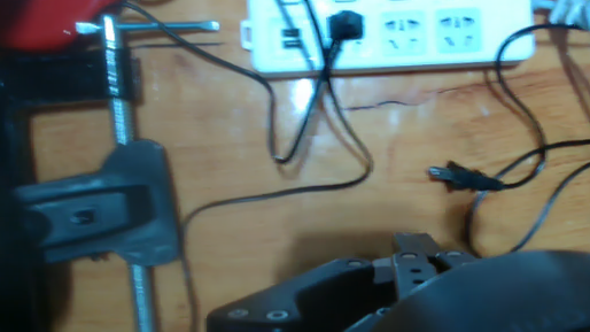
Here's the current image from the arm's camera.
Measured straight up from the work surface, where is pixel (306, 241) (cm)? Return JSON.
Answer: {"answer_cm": 0.0}
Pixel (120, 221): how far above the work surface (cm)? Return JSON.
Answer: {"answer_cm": 4.2}
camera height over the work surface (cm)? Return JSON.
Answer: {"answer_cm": 41.9}
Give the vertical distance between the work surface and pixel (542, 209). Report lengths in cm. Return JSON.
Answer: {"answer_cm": 0.0}
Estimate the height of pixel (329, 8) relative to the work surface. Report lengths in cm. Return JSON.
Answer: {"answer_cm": 3.2}
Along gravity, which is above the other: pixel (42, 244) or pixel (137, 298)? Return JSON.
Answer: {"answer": "pixel (42, 244)"}
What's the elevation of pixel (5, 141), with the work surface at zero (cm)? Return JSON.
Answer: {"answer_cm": 2.9}
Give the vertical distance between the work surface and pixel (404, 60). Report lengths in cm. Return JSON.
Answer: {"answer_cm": 3.0}
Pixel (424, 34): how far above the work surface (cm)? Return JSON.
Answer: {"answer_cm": 3.1}
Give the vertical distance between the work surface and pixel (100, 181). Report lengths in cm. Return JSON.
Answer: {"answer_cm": 4.0}
